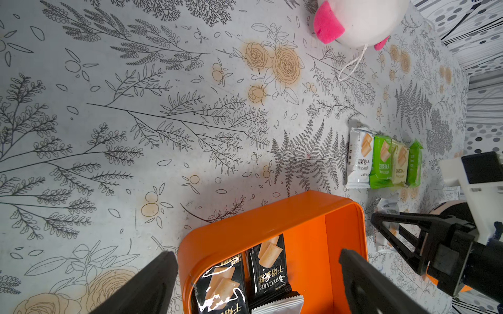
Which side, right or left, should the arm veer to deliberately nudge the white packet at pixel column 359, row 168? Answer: right
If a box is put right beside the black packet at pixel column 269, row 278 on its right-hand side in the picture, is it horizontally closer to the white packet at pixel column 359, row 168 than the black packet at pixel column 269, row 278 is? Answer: yes
